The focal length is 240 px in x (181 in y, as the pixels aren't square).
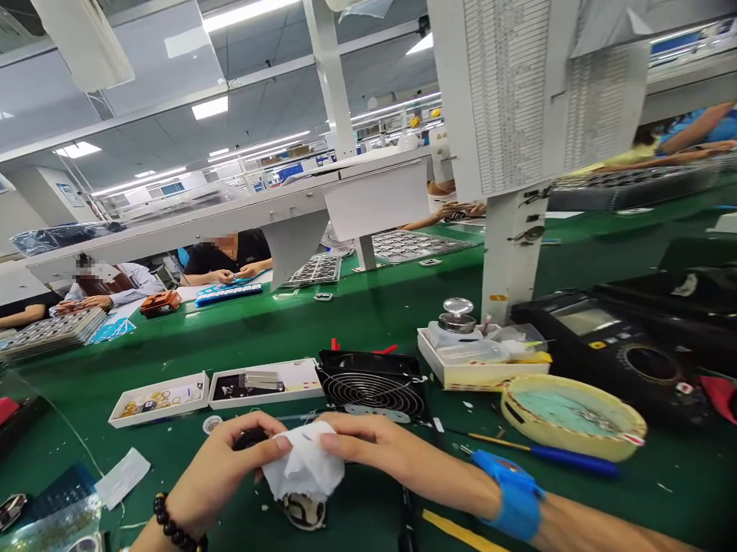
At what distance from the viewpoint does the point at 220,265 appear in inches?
39.83

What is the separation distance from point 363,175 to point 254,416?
0.416 meters

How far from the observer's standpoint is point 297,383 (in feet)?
1.391

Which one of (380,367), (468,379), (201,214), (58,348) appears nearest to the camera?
(201,214)

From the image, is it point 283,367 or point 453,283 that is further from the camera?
point 453,283

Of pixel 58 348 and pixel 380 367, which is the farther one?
pixel 58 348

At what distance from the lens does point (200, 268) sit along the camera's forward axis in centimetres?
96.2

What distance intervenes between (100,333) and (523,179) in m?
1.187

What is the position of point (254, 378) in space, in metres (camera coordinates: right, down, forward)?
(-0.192, 0.258, 0.414)

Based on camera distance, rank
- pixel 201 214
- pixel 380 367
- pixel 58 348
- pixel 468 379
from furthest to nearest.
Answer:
1. pixel 58 348
2. pixel 468 379
3. pixel 380 367
4. pixel 201 214

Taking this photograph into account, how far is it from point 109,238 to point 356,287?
0.775 meters

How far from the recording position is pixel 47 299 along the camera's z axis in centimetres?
73.1

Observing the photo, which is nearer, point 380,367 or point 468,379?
point 380,367

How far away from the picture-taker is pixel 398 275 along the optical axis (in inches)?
37.55

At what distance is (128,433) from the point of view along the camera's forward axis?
0.283 m

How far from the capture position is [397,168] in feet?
1.211

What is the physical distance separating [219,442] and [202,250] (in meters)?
1.017

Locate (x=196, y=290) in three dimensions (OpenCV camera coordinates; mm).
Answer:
(-688, 86, 857)

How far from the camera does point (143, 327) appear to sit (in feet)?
2.528

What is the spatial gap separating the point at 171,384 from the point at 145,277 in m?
0.989

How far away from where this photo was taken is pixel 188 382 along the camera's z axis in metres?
0.367

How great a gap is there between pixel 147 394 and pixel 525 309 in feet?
2.090

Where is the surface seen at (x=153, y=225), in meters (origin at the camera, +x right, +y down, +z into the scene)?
(-0.271, -0.095, 0.241)
